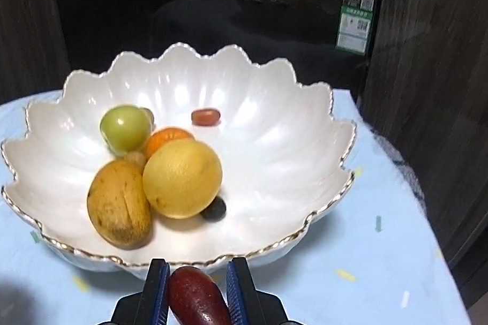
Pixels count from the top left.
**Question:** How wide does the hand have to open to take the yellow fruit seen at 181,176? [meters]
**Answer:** 0.057 m

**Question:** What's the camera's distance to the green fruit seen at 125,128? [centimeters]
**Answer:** 28.5 cm

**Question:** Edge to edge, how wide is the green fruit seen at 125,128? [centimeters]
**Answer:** 4.4 cm

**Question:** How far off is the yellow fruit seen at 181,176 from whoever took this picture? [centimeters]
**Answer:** 21.6 cm

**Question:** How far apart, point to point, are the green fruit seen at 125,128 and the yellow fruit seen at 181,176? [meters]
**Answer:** 0.097 m

